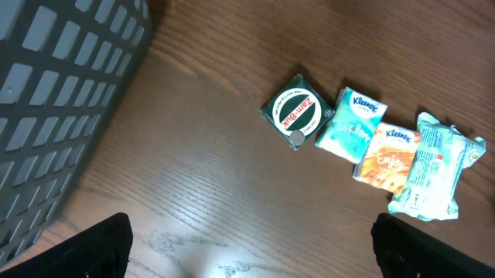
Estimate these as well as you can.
- Tell me how far the end effector's fingertips are from the teal tissue pack located at (346, 136). Tell me briefly.
- Approximately 21.8 centimeters.
